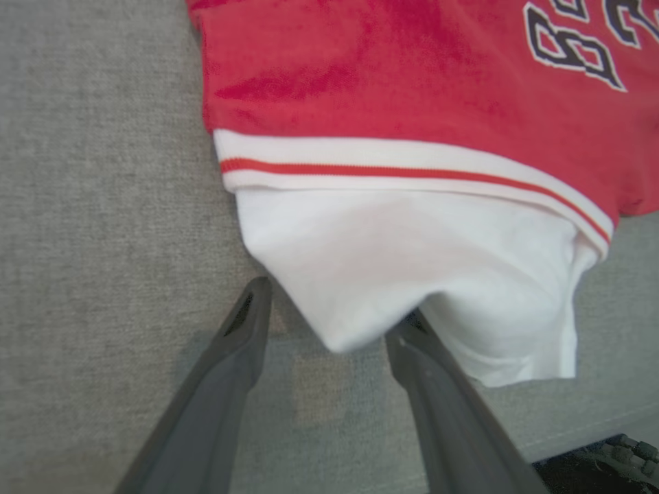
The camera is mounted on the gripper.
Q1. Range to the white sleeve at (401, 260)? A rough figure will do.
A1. 9 centimetres or so.

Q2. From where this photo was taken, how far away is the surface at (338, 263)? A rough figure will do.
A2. The depth is 9 centimetres.

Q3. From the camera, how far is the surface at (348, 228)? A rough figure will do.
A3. I'd say 10 centimetres.

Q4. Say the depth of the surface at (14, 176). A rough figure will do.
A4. Estimated at 9 centimetres.

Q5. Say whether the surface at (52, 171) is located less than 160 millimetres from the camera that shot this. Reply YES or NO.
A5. YES

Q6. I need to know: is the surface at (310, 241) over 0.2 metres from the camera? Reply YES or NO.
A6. NO

